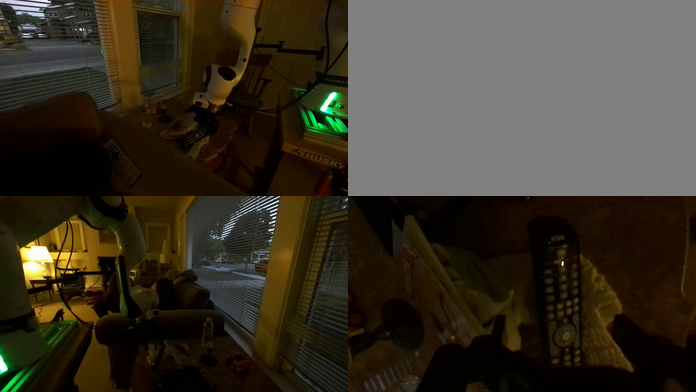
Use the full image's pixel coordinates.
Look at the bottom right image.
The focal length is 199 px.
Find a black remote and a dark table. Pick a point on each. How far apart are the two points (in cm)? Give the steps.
Black remote: pixel (559, 286), depth: about 18.6 cm
Dark table: pixel (641, 251), depth: about 19.7 cm
Gap in the image plane: about 9.1 cm
Depth gap = 19.7 - 18.6 = 1.1 cm
Total distance = sqrt(gap in the image plane^2 + depth gap^2) = sqrt(9.1^2 + 1.1^2) = 9.2 cm
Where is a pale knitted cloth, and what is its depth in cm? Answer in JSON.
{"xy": [603, 340], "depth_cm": 21.7}
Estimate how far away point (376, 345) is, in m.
0.395
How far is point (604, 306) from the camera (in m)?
0.200
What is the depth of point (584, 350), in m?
0.231
